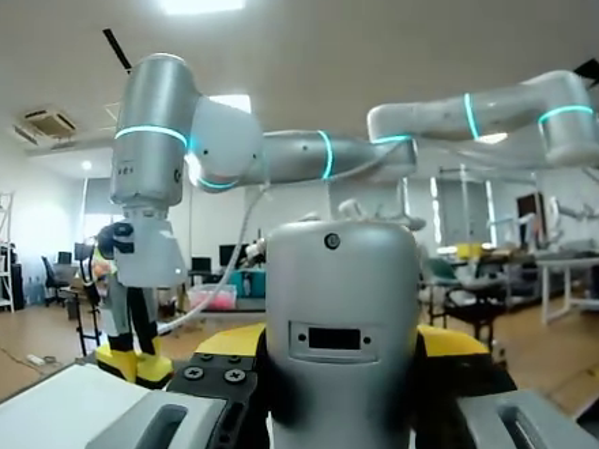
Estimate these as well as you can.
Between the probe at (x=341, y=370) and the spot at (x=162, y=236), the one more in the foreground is the probe at (x=341, y=370).
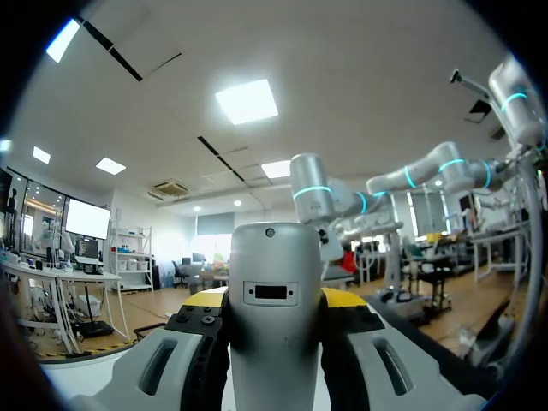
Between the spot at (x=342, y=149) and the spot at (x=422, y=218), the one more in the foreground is the spot at (x=342, y=149).
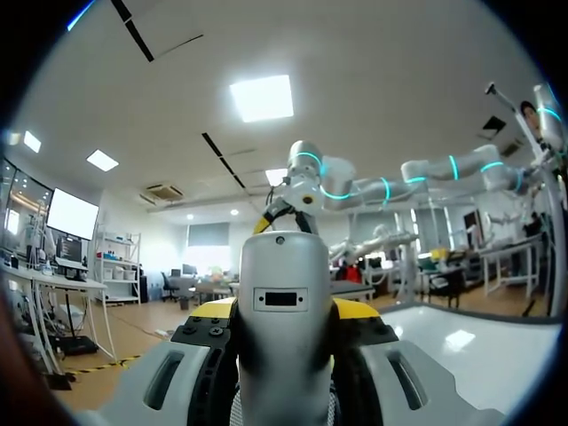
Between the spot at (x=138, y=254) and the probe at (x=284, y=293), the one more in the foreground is the probe at (x=284, y=293).
